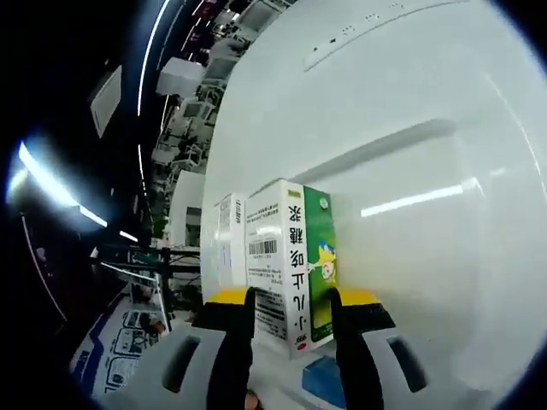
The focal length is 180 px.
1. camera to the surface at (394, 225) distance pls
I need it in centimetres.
That's 13.2 cm.
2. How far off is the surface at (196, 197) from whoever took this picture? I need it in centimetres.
The camera is 174.4 cm from the surface at (196, 197).
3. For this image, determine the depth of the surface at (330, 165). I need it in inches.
The depth is 7.6 in.
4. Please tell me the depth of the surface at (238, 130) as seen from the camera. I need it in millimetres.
Around 434 mm.
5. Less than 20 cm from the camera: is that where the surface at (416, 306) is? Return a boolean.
True
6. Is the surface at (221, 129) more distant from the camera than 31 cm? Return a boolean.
True
